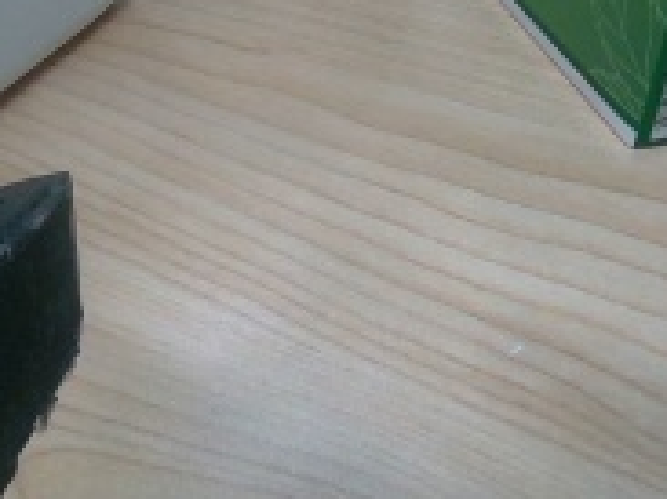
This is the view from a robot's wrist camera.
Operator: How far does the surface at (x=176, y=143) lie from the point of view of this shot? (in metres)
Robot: 0.196
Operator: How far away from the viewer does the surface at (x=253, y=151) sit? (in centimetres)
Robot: 19.4
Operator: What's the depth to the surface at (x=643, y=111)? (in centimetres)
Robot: 18.3
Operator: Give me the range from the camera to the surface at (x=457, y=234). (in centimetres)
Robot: 17.2
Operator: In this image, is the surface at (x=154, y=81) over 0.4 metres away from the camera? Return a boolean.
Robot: false
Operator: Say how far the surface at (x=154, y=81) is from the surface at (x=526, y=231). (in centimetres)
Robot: 10.9
